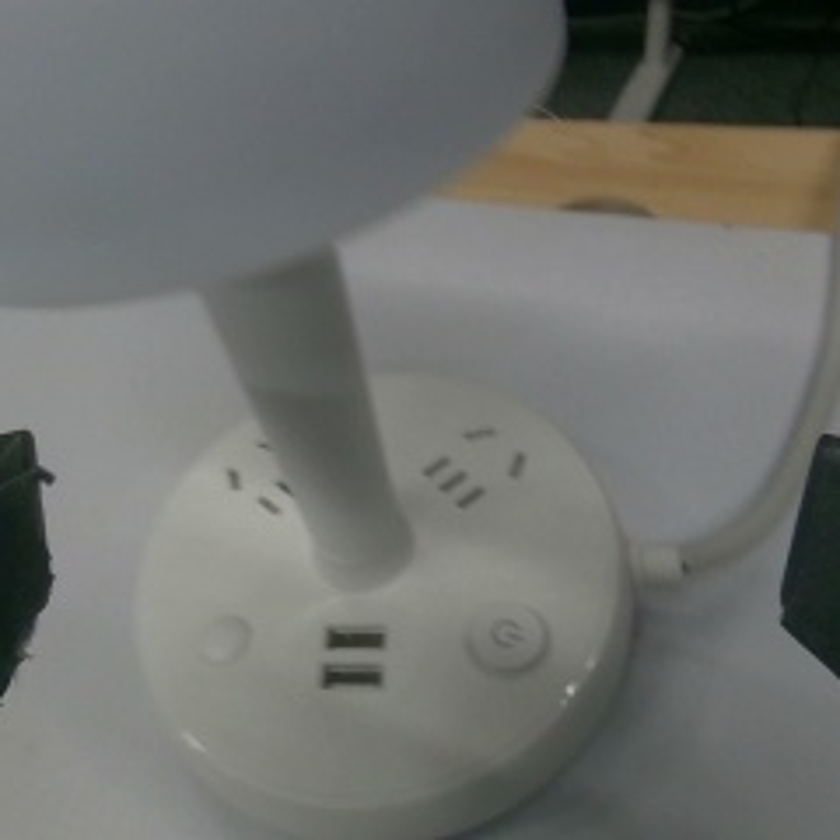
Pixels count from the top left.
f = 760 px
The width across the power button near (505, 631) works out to 0.6 inches.
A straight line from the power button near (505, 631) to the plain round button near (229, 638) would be 2.4 inches long.
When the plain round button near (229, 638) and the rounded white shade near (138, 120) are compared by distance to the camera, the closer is the rounded white shade.
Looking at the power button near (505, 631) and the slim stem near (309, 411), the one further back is the power button.
